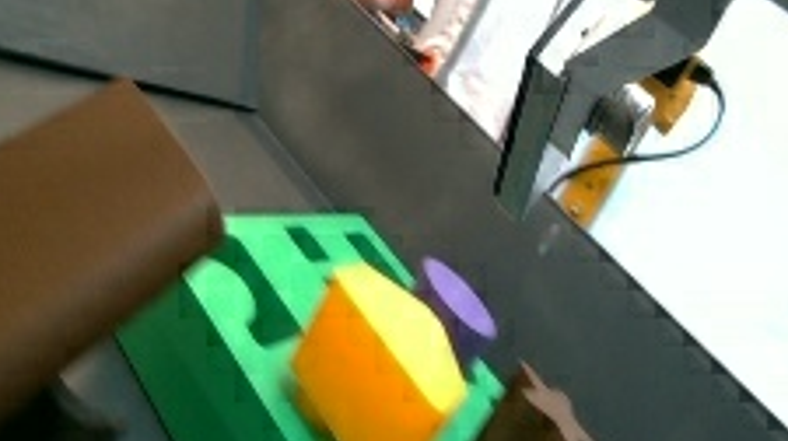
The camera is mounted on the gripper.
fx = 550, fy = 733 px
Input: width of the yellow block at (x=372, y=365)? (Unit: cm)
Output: About 6.4 centimetres.
